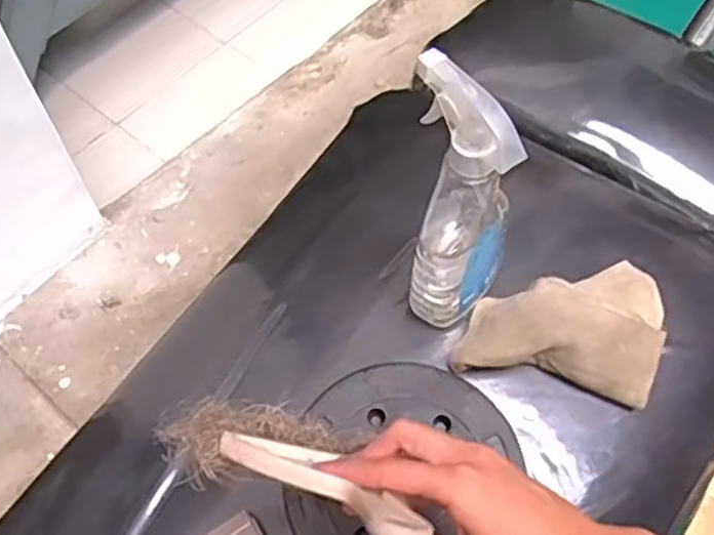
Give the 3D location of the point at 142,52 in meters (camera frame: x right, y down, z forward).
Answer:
(-0.571, -0.571, 1.966)

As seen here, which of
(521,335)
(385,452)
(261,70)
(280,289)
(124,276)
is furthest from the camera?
(261,70)

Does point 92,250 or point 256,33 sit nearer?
point 92,250

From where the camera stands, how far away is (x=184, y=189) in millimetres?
1425

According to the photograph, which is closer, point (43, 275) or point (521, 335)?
point (521, 335)

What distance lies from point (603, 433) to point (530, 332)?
98 millimetres

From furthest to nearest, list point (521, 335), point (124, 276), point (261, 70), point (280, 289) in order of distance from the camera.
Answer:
point (261, 70), point (124, 276), point (280, 289), point (521, 335)

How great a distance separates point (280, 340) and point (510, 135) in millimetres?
280

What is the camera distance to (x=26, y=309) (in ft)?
4.25

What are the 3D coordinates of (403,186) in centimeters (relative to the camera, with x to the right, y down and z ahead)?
(4.4, -7.6, 69.8)

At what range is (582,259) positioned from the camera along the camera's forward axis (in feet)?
2.30

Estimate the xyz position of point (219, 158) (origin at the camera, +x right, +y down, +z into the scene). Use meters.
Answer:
(-0.271, -0.215, 1.459)

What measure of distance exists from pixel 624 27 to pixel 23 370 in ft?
3.42

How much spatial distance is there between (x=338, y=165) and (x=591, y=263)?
256mm

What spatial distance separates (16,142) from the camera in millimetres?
1101

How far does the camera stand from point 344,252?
0.66 metres

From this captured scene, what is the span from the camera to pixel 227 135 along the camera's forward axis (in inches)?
58.30

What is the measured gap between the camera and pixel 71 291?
4.308 feet

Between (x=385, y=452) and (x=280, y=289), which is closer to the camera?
(x=385, y=452)

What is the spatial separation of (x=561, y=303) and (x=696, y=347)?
0.447 ft

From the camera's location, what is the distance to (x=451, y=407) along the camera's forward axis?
56.1cm

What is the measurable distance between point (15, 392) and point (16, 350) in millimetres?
71

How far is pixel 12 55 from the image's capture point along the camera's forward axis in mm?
990
